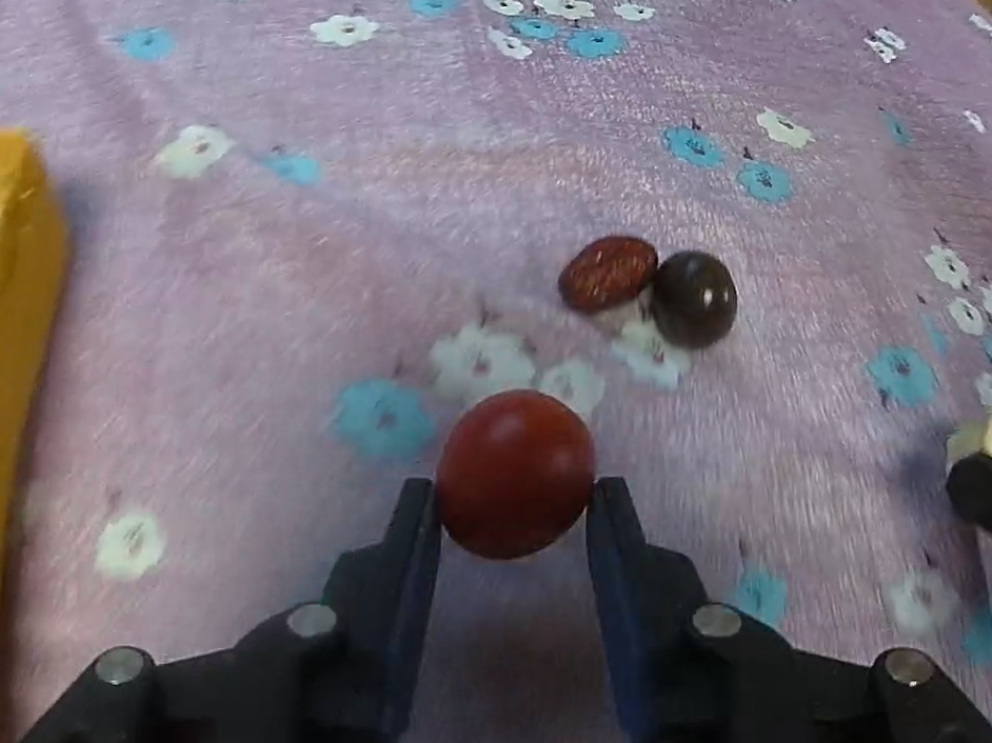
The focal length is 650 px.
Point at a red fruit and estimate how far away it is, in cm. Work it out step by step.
Location: (517, 466)
Opposite edges: (515, 390), (515, 557)
Size in the image = 557 - 390 = 167 px
True size ≈ 3.0 cm
Distance from the camera = focal length × true size / size in the image = 650 × 3.0 / 167 = 11.7 cm
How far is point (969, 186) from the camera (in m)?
0.263
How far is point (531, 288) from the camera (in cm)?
18.1
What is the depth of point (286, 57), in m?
0.218
